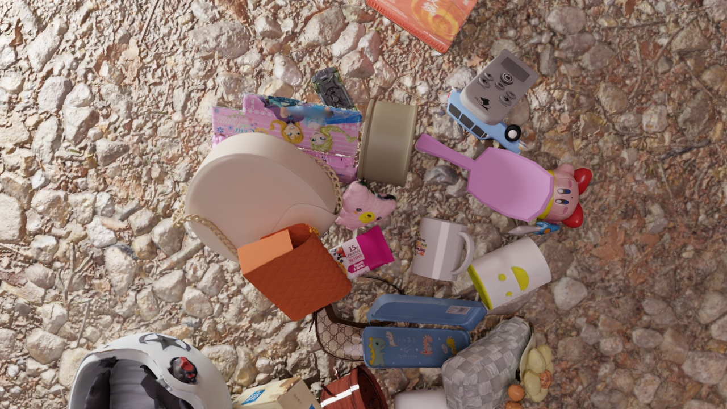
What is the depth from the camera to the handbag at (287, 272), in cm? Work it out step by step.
Edges: (243, 276), (319, 237)
Actual span across the view ≈ 12.5 cm
Span in the image = √((319 − 243)² + (276 − 237)²) = 85 px
Focal length ≈ 520 px
Distance = focal length × actual span / span in the image = 520 × 12.5 / 85 = 76.5 cm
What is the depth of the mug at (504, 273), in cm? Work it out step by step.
Edges: (476, 289), (544, 256)
Actual span across the view ≈ 12.0 cm
Span in the image = √((544 − 476)² + (289 − 256)²) = 76 px
Distance = focal length × actual span / span in the image = 520 × 12.0 / 76 = 82.1 cm
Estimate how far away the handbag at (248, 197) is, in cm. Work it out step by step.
Edges: (198, 166), (323, 235)
Actual span across the view ≈ 21.2 cm
Span in the image = √((323 − 198)² + (235 − 166)²) = 143 px
Distance = focal length × actual span / span in the image = 520 × 21.2 / 143 = 77.1 cm
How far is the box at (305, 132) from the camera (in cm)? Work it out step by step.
Edges: (211, 122), (358, 148)
Actual span across the view ≈ 22.9 cm
Span in the image = √((358 − 211)² + (148 − 122)²) = 149 px
Distance = focal length × actual span / span in the image = 520 × 22.9 / 149 = 79.9 cm
